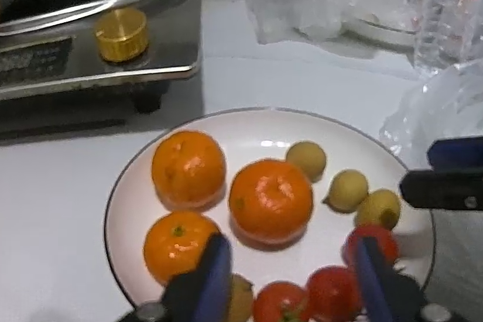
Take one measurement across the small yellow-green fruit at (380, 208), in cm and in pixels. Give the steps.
Physical size ≈ 2.4 cm
Opposite edges: (359, 206), (400, 211)
Size in pixels = √((400 - 359)² + (211 - 206)²) = 41 px
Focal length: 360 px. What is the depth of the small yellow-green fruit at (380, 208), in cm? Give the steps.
Distance = focal length · physical size / size in pixels = 360 · 2.4 / 41 = 21.1 cm
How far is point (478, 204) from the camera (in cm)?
12.8
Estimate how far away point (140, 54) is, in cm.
23.4
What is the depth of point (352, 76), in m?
0.39
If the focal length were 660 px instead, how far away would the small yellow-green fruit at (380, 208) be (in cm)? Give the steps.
Distance = focal length · physical size / size in pixels = 660 · 2.4 / 41 = 38.6 cm
